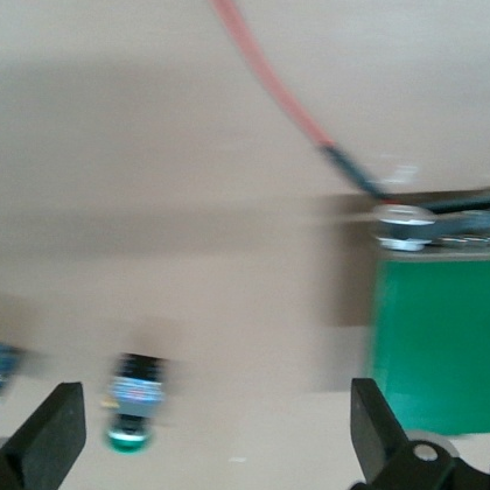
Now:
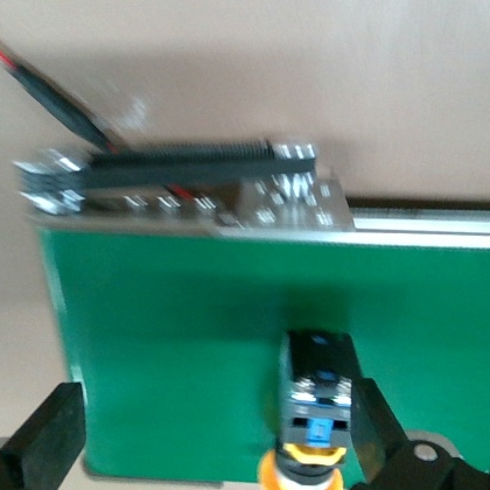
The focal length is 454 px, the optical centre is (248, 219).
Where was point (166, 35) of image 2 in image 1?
[434, 121]
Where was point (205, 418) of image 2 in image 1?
[469, 385]
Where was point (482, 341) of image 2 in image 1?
out of view
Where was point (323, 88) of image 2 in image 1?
out of view
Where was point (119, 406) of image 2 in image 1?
[409, 382]
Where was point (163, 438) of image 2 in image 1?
[435, 403]
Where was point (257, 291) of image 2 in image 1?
out of view
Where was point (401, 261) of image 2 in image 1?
out of view
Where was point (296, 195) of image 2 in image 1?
out of view
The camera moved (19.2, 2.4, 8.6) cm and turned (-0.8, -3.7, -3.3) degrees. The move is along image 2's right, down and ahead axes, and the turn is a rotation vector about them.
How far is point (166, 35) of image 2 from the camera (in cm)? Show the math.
Match in image 1: (434, 121)
Lens distortion: small
Without the rotation = (434, 121) rotated by (0.8, 3.7, 3.3) degrees = (476, 123)
Shift in x = 476 − 166 = 310 px
Pixels from centre = 476 − 248 = 228 px
Depth = (focal length × move right − pixels from centre × move ahead) / shift = (454 × 19.2 − 228 × 8.6) / 310 = (8716.8 − 1960.8) / 310 = 6756 / 310 = 21.8 cm
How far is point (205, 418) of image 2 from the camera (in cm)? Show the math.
Match in image 1: (469, 385)
Lens distortion: small
Without the rotation = (469, 385) rotated by (0.8, 3.7, 3.3) degrees = (495, 397)
Shift in x = 495 − 205 = 290 px
Pixels from centre = 495 − 248 = 247 px
Depth = (focal length × move right − pixels from centre × move ahead) / shift = (454 × 19.2 − 247 × 8.6) / 290 = (8716.8 − 2124.2) / 290 = 6592.6 / 290 = 22.7 cm
